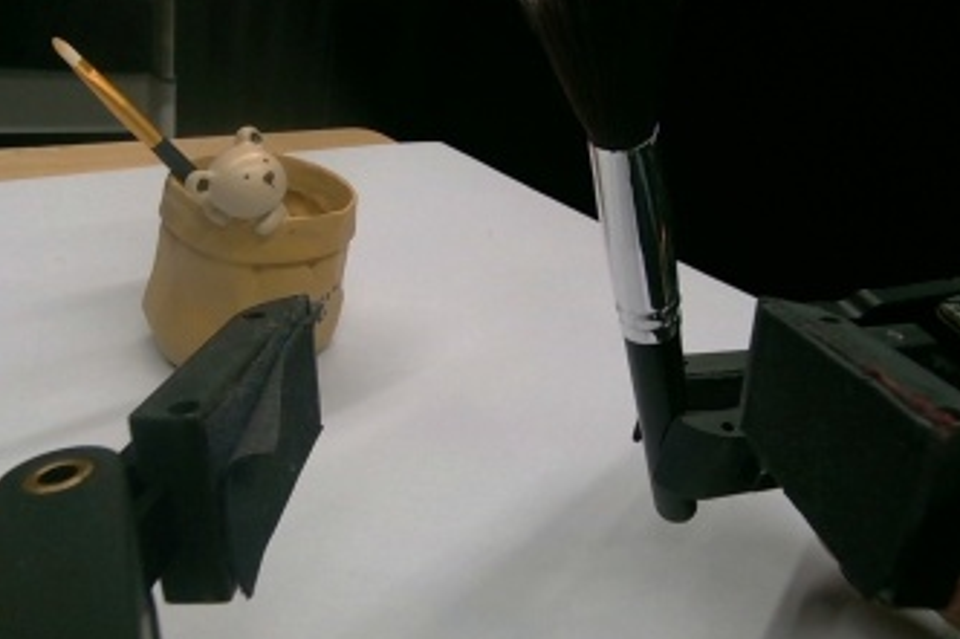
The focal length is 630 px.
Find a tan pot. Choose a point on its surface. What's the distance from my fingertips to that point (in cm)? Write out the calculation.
Where the fingertips would meet: at (525, 349), depth ≈ 11.4 cm
Tan pot: at (226, 270), depth ≈ 23.6 cm
Ahead = object depth - fingertip depth = 23.6 - 11.4 = 12.2 cm
Right of the fingertips ≈ -10.2 cm
Down from the fingertips ≈ -2.2 cm
Straight-line distance = √(ahead² + right² + down²) = √(12.2² + (-10.2)² + (-2.2)²) = 16.1 cm
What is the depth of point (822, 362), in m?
0.081
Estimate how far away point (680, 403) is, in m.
0.141
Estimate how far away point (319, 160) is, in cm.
51.2
